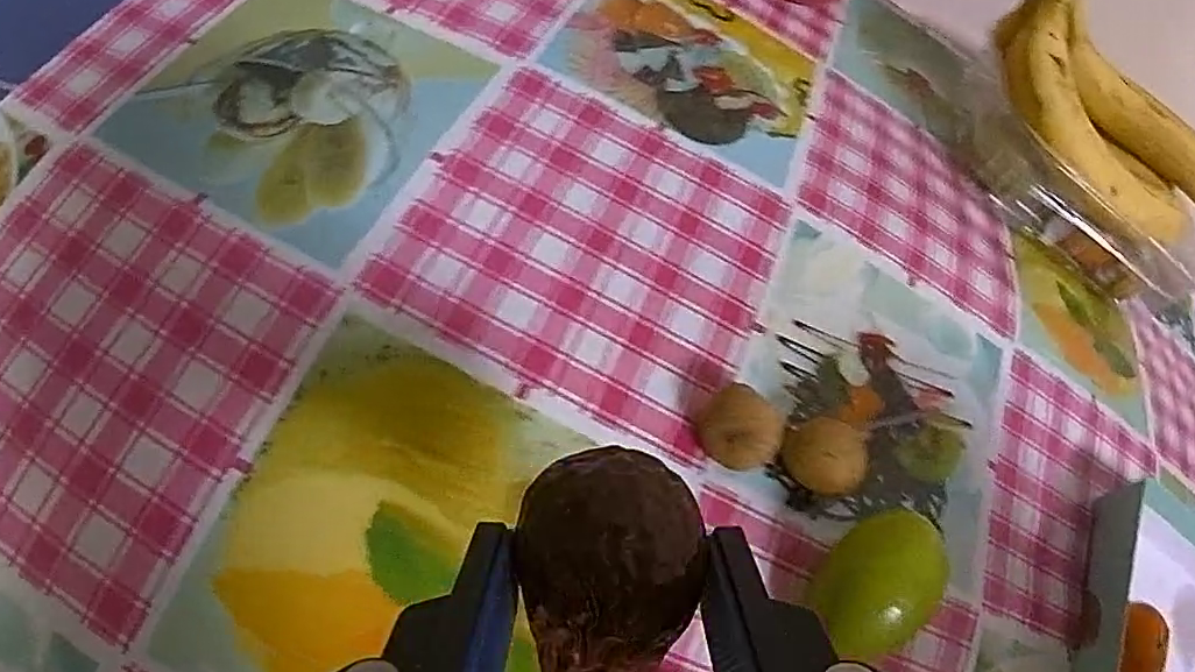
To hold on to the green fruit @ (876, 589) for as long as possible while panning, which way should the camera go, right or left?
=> right
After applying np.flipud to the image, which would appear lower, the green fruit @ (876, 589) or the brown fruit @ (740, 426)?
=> the brown fruit
